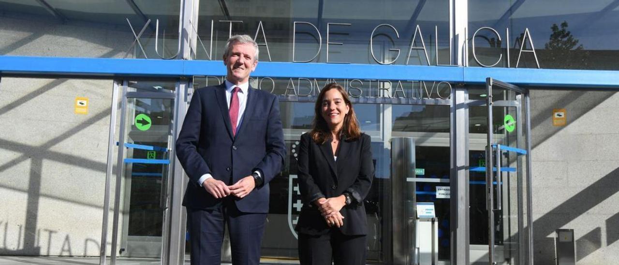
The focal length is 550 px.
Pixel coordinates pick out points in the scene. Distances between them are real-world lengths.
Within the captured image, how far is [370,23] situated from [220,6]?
160 cm

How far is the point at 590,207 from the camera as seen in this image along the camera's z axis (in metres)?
7.26

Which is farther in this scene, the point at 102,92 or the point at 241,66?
the point at 102,92

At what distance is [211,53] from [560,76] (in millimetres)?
3503

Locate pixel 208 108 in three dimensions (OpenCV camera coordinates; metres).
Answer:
(-0.39, -0.09, 2.14)

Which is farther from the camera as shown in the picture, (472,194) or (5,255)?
(5,255)

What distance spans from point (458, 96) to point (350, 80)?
3.55ft

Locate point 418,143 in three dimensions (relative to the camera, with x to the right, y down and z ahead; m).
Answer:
(1.40, 0.14, 7.12)

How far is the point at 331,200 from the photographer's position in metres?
2.37

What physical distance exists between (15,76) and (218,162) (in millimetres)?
4679

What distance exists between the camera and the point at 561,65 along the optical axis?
566 cm

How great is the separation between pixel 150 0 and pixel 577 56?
4535 millimetres

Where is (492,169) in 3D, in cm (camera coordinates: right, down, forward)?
(171, 34, 517)

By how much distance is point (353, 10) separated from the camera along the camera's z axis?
5930mm

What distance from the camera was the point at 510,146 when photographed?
5.62 meters

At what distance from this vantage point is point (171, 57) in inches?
218

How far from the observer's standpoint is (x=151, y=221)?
5.50 meters

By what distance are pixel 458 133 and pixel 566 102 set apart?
2806 mm

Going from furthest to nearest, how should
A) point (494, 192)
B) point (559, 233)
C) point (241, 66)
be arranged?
1. point (559, 233)
2. point (494, 192)
3. point (241, 66)

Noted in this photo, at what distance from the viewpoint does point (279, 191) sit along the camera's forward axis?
683 centimetres

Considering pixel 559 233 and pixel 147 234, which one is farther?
pixel 559 233

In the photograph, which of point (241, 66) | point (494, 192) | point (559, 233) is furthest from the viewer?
point (559, 233)

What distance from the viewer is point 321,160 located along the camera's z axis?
2480mm
